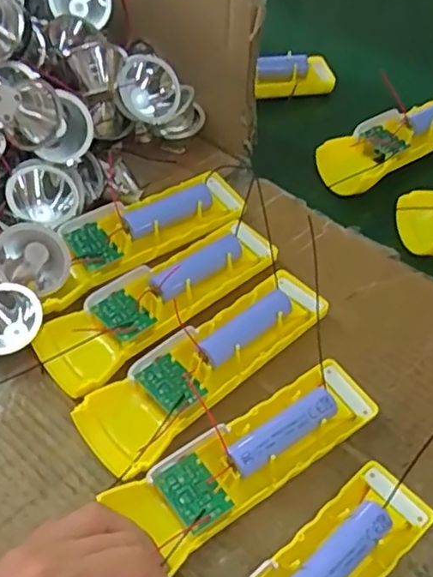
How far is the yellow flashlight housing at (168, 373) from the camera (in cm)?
34.0
